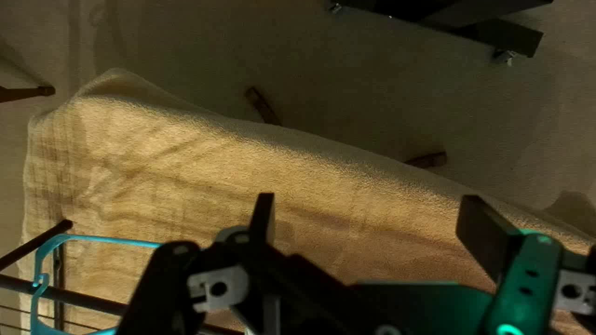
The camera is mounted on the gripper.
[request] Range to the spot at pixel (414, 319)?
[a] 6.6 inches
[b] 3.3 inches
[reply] [b] 3.3 inches
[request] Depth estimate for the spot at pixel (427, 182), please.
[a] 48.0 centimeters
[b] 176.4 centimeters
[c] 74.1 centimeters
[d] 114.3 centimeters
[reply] [a] 48.0 centimeters
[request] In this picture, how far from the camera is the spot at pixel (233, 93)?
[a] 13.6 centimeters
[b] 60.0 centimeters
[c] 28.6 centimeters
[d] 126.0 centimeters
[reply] [d] 126.0 centimeters
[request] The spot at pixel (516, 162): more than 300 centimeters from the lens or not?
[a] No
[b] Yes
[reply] [a] No
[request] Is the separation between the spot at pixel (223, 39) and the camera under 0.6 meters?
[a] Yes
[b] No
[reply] [b] No
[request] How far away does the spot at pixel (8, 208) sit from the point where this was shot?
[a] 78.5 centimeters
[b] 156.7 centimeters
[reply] [b] 156.7 centimeters
